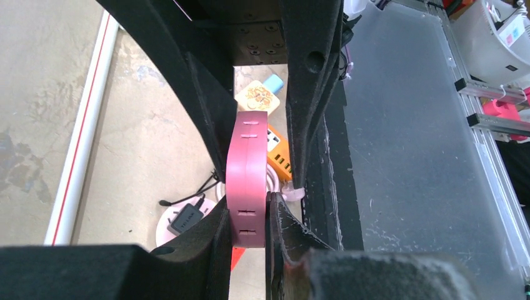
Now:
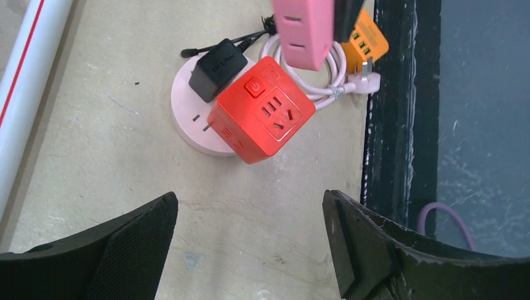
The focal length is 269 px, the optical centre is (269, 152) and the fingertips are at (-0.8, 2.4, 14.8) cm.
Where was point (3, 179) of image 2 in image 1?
out of view
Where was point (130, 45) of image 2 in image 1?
[123, 204]
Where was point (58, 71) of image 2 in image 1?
[75, 236]
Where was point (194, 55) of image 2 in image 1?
[169, 206]
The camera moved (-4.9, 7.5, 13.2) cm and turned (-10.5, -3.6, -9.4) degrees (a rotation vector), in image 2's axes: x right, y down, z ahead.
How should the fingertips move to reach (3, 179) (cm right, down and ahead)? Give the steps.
Same point in image 1: out of view, so can't triangulate
Estimated depth ≈ 19.8 cm
Right of the camera ≈ -19.8 cm
Down from the camera ≈ 2.0 cm
Offset = (right, down, depth) - fingertips = (-19.8, 2.0, 19.8) - (-0.8, 2.4, 14.8) = (-19.0, -0.4, 5.0) cm
Between the fingers? no
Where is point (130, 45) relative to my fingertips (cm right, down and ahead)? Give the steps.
Same point in image 1: (123, 204)
Lens distortion: small
With the camera's turn undone = (123, 204) rotated by (10.5, 3.6, 9.4) degrees = (143, 131)
Disparity in y = 131 - 45 = 86 px
Pixels from centre = 131 - 152 = -21 px
Depth = (focal length · move down - pixels from centre · move ahead) / disparity = (269 · 7.5 - (-21) · 13.2) / 86 = (2017.5 - (-277.2)) / 86 = 2294.7 / 86 = 26.7 cm
Right of the camera = (x - centre x) · depth / focal length = (130 - 269) · 26.7 / 269 = -13.8 cm
Down from the camera = (y - centre y) · depth / focal length = (45 - 152) · 26.7 / 269 = -10.6 cm
Offset = (right, down, depth) - fingertips = (-13.8, -10.6, 26.7) - (-0.8, 2.4, 14.8) = (-13.0, -13.0, 11.9) cm
Between the fingers? no
